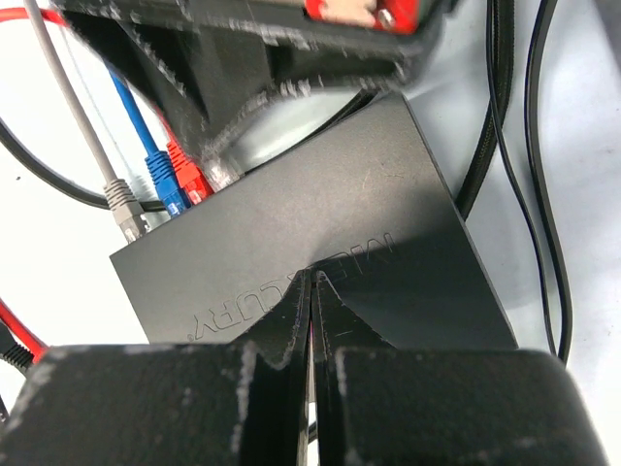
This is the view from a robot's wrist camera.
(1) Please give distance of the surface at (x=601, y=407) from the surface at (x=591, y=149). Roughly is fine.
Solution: About 104 millimeters.
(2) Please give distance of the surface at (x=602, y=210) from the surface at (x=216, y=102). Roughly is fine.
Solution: About 144 millimeters.
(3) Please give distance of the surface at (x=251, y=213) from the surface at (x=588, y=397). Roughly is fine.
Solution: About 160 millimeters.
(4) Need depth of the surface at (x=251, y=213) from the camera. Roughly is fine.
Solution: Estimated at 165 millimeters.
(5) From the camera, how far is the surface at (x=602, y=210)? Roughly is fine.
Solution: 139 millimeters from the camera.
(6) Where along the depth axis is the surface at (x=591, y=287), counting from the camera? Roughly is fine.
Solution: Roughly 146 millimeters from the viewpoint.
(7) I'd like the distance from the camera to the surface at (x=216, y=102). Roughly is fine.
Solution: Looks like 122 millimeters.
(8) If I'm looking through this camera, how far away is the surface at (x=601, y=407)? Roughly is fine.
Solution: Around 153 millimeters.
